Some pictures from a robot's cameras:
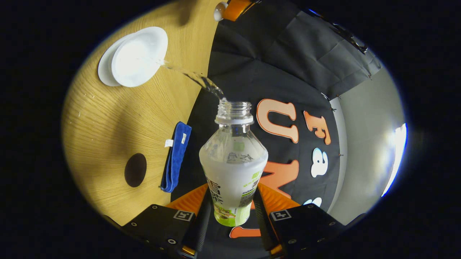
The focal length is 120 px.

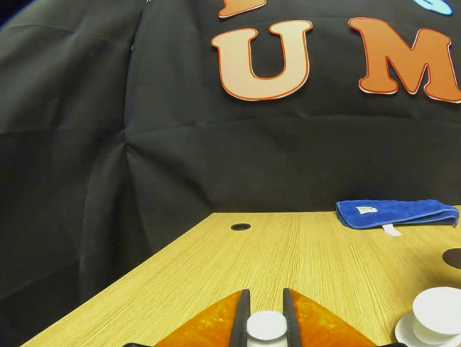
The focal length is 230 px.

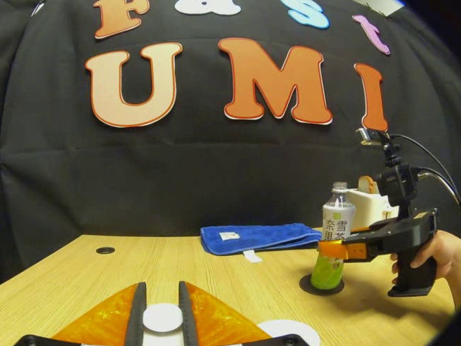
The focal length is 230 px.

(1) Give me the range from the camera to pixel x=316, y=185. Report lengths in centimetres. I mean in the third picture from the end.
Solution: Around 62.0 centimeters.
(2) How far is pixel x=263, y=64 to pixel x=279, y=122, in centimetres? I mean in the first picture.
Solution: About 48.9 centimeters apart.
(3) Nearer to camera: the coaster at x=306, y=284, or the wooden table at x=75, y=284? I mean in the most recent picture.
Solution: The wooden table is the nearer one.
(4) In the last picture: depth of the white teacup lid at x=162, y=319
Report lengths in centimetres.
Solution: 8.7 centimeters.
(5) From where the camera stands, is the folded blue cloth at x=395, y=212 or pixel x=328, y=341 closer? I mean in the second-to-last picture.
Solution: Pixel x=328, y=341 is closest.
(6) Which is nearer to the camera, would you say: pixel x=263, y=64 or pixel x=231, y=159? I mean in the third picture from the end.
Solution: Pixel x=231, y=159 is closest.
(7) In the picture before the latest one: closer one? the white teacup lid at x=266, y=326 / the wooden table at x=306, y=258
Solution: The white teacup lid is closer.
